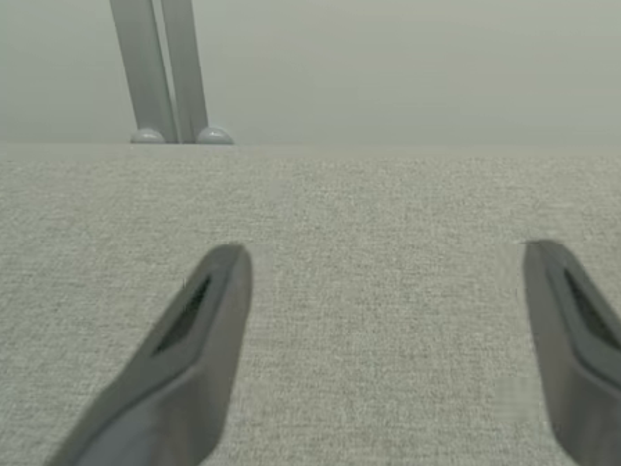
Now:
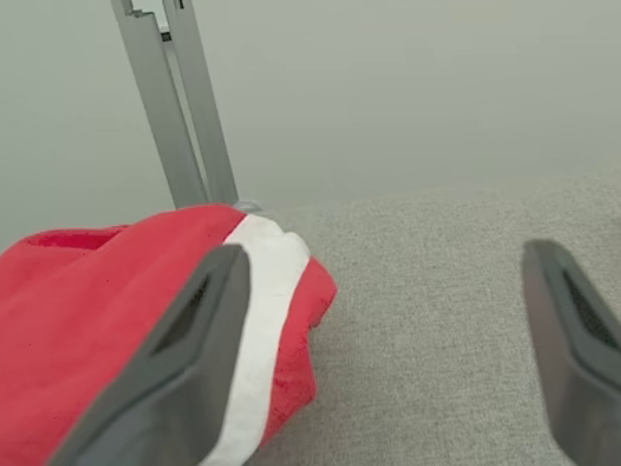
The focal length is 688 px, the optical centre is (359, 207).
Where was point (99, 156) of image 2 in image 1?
[56, 56]
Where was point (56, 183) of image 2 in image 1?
[6, 81]
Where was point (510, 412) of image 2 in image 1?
[486, 460]
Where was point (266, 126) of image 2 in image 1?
[247, 49]
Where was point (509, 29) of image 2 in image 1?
out of view
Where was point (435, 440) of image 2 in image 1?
out of view
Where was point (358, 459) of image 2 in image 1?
out of view
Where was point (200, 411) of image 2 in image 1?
on the gripper
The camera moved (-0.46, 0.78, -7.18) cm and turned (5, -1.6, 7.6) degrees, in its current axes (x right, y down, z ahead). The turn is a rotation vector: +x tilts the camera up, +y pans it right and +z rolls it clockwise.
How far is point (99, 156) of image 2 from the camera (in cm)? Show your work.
Match in image 1: (56, 56)
Lens distortion: small
With the camera's turn undone = (56, 56) rotated by (-5, 1.6, -7.6) degrees = (69, 158)
Shift in x = 69 - 99 = -30 px
Pixels from centre = 69 - 359 = -290 px
Depth = (focal length * move right - pixels from centre * move ahead) / shift = (688 * (-0.46) - (-290) * (-7.18)) / (-30) = (-316.48 - 2082.2) / (-30) = -2398.68 / (-30) = 80.0 cm
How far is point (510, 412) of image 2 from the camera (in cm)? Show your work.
Match in image 1: (486, 460)
Lens distortion: small
With the camera's turn undone = (486, 460) rotated by (-5, 1.6, -7.6) degrees = (549, 511)
Shift in y = 511 - 412 = 99 px
Pixels from centre = 511 - 207 = 304 px
Depth = (focal length * move down - pixels from centre * move ahead) / shift = (688 * 0.78 - 304 * (-7.18)) / 99 = (536.64 - (-2182.72)) / 99 = 2719.36 / 99 = 27.5 cm
